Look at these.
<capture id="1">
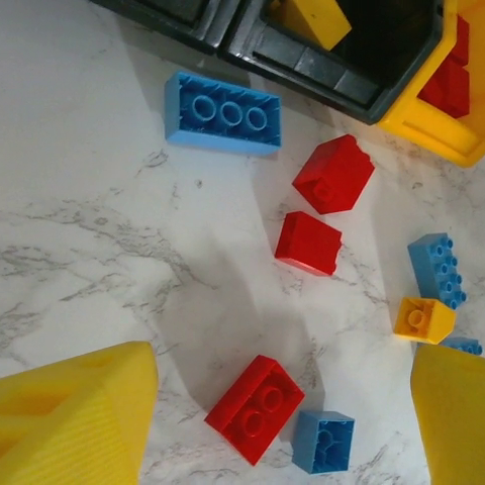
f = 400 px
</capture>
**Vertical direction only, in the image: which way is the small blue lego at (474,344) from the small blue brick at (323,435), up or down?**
up

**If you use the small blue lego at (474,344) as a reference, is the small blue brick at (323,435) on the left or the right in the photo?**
left

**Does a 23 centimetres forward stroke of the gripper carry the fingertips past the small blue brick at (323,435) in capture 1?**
Yes.

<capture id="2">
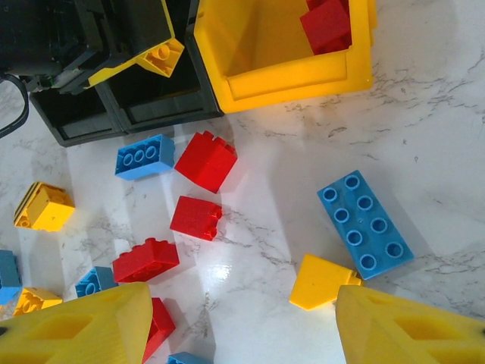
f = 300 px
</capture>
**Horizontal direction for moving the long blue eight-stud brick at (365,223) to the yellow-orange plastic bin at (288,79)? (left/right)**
left

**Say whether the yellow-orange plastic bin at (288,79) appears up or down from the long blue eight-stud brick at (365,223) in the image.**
up

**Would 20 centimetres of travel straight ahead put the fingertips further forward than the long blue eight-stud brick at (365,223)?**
Yes.

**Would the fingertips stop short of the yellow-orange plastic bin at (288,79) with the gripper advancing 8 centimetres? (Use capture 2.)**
Yes.

